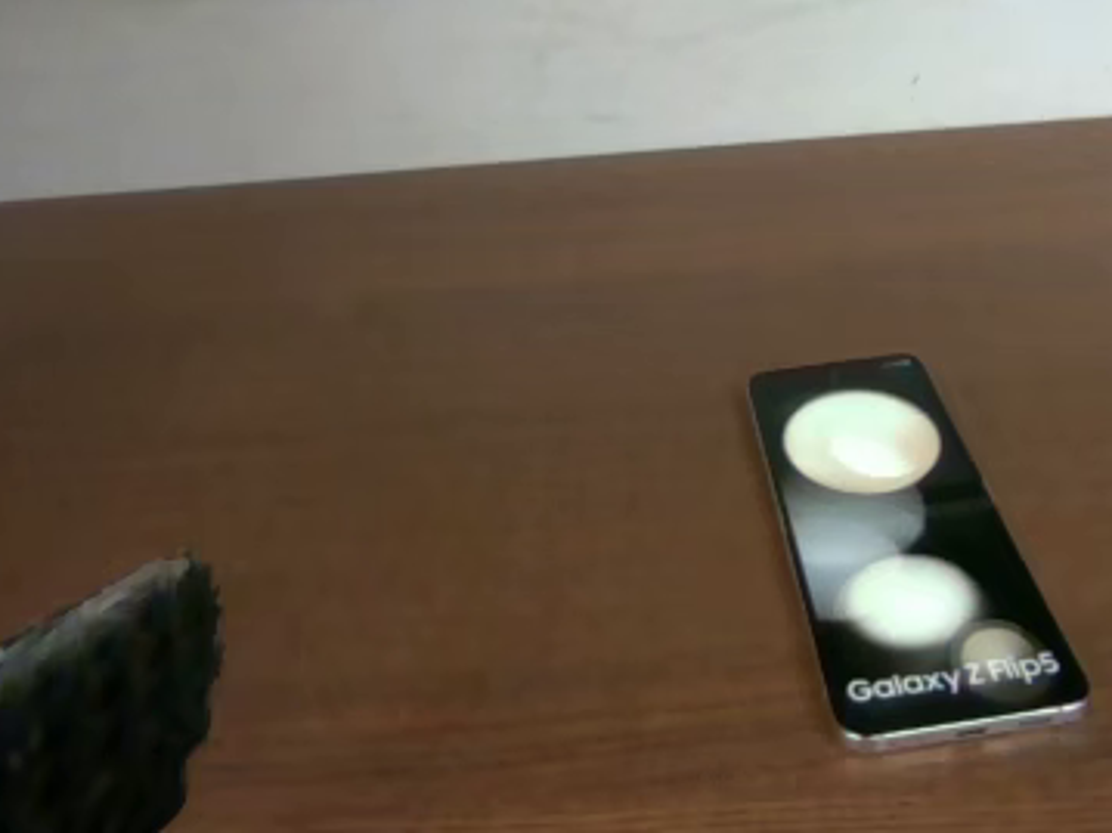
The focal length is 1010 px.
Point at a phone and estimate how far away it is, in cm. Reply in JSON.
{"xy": [940, 645], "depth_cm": 28.7}
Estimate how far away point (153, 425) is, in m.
0.417
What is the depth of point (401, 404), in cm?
41.7
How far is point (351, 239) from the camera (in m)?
0.552
